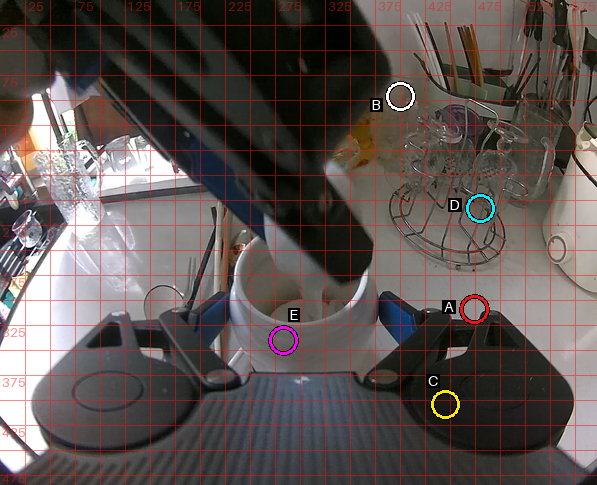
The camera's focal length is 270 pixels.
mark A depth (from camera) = 23.8 cm
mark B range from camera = 37.7 cm
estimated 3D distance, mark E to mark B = 40.6 cm
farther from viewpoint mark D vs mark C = mark D
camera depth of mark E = 10.2 cm
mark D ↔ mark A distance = 17.3 cm
